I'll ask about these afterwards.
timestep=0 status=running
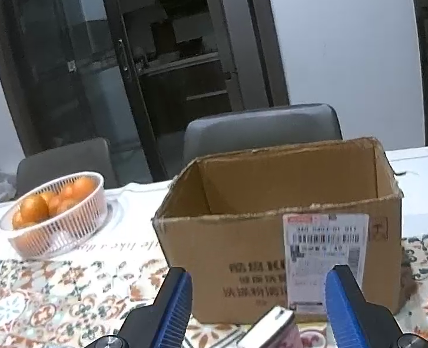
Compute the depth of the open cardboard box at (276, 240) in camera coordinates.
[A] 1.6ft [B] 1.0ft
[B]
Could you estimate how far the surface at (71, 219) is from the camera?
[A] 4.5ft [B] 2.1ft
[B]
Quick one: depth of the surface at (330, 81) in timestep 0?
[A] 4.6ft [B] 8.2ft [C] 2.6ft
[A]
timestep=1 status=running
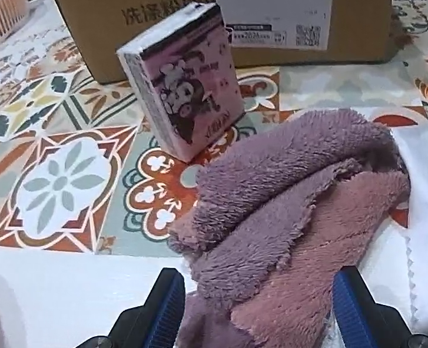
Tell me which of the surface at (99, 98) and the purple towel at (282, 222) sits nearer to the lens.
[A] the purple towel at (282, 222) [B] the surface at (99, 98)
[A]
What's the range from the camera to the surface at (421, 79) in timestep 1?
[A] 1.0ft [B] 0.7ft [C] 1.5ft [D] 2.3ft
[B]
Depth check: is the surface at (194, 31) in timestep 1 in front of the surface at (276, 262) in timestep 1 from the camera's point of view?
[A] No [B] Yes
[A]
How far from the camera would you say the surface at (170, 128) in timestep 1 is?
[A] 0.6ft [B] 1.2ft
[A]
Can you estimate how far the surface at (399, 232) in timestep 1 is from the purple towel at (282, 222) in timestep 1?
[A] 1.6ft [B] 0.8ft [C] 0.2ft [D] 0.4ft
[C]
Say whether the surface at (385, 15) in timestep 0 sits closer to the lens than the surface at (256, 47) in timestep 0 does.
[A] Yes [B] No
[A]
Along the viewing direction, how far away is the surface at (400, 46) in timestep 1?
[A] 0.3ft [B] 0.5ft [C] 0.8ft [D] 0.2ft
[C]
